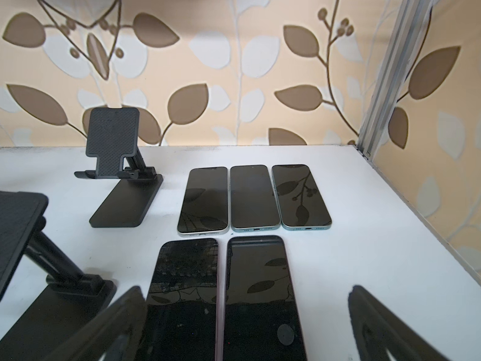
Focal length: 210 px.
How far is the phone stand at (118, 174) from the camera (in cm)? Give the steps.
Physical size ≈ 16.7 cm
Endpoints: (97, 107), (134, 226)
Size in pixels = sqrt((134 - 97)^2 + (226 - 107)^2) = 125 px
Depth = focal length * physical size / size in pixels = 210 * 16.7 / 125 = 28.1 cm
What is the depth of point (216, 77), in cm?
44.3
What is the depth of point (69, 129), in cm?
49.9
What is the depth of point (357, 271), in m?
0.240
